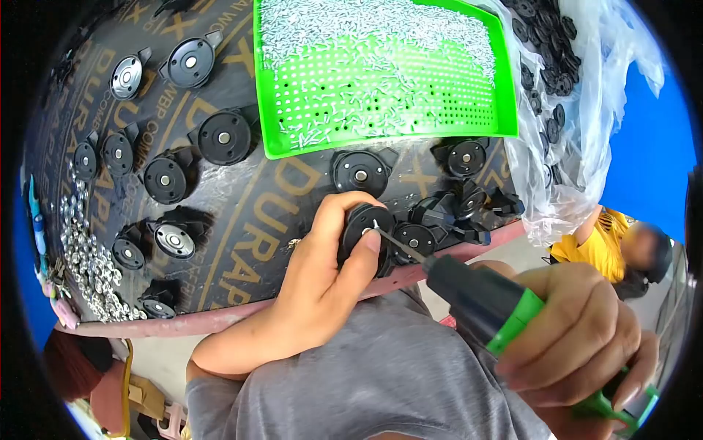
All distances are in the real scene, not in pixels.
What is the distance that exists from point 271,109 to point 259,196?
7.4 cm

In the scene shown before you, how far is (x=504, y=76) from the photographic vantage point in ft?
0.59

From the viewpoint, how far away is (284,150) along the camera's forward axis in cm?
15.8

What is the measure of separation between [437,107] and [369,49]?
81 millimetres

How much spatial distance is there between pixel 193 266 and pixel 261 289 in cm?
7.6

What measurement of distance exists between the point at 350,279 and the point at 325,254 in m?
0.02

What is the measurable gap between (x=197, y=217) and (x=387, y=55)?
0.709 ft

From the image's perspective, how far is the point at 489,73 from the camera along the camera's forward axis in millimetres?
178

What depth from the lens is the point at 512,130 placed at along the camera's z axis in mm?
208

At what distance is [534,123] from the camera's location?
20.4 centimetres

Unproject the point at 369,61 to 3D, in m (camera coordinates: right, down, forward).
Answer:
(0.008, -0.131, 0.149)

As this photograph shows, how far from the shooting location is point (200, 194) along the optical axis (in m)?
0.16

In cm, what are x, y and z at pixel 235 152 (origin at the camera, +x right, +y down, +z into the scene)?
(-9.5, -5.3, 14.8)

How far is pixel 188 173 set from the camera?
0.15 meters

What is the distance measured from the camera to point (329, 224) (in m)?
0.15

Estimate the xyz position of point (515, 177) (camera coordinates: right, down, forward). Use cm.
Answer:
(21.0, -6.0, 24.6)

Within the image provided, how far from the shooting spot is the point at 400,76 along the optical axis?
0.526 ft

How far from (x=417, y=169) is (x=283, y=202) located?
12.9cm
